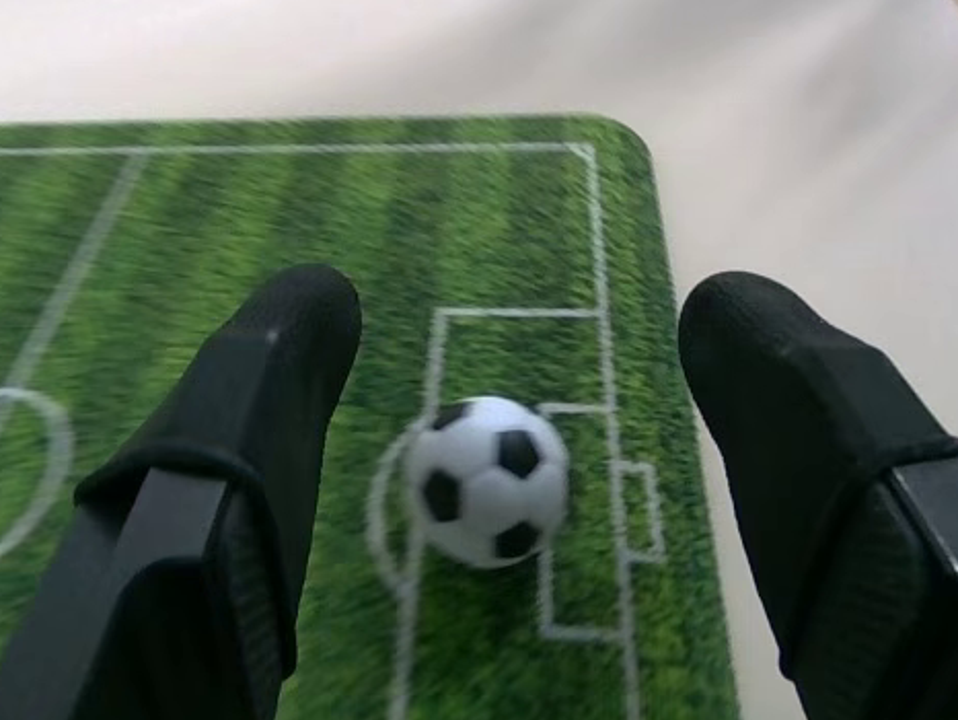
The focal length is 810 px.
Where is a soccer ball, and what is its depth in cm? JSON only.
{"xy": [488, 463], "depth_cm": 12.1}
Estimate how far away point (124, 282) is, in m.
0.19
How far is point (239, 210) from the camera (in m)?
0.20
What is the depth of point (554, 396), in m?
0.15
